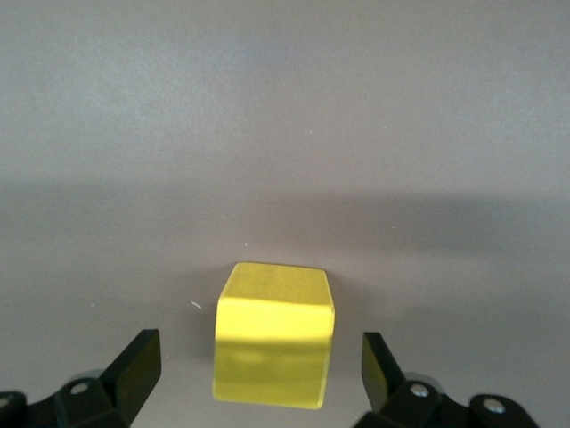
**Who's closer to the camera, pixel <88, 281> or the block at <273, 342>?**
The block at <273, 342>.

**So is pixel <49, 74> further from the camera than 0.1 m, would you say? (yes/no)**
Yes.

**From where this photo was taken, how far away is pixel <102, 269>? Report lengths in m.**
0.194 m.

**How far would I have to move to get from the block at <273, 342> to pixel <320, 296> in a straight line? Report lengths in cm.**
2.9 cm.

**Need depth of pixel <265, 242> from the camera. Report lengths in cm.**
18.7 cm.

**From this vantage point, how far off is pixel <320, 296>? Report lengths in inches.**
6.1 in.

